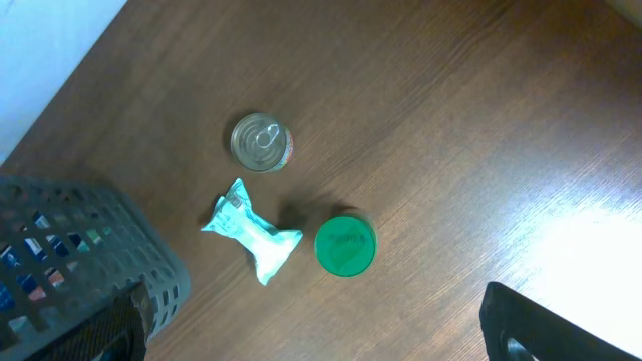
Would you mind estimating how wide the green-lidded jar near 346,235 is (cm)? Something like 6.5 cm.
